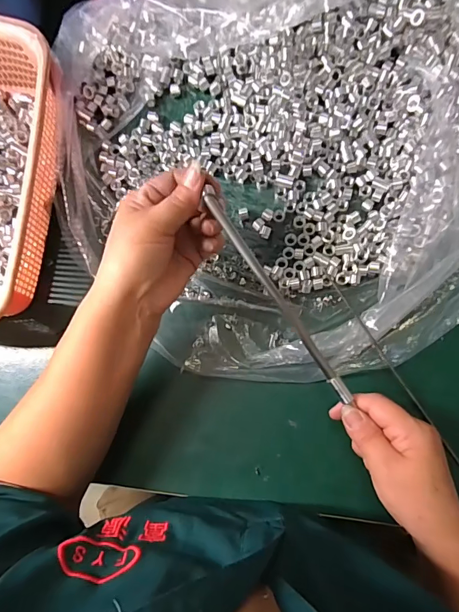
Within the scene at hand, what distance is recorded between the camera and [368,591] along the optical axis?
0.736 ft

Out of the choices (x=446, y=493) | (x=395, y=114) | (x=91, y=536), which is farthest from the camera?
(x=395, y=114)

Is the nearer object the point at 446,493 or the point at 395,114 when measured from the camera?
the point at 446,493

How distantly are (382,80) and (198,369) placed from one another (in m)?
0.34

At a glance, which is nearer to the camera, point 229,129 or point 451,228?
point 451,228

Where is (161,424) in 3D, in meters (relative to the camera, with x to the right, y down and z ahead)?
(-0.068, 0.123, 0.400)

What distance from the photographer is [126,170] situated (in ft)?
1.47

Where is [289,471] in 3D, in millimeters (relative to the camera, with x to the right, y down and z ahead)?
(59, 163, 374)

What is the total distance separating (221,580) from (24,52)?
483 millimetres

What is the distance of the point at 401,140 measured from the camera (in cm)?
40.9

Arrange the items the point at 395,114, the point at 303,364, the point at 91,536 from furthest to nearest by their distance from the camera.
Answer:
the point at 395,114 → the point at 303,364 → the point at 91,536

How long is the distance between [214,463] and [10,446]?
182 millimetres

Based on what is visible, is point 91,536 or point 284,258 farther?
point 284,258

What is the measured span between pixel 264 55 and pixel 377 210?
7.69 inches

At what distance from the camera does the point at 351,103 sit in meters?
0.43

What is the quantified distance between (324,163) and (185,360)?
239 mm

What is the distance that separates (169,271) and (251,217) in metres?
0.14

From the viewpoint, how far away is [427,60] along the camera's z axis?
403mm

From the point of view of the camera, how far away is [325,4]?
1.417ft

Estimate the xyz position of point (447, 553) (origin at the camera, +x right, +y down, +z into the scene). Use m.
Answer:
(0.161, 0.184, 0.274)

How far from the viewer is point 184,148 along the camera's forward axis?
445 mm

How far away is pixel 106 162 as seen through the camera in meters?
0.45

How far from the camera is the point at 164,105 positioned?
465 millimetres
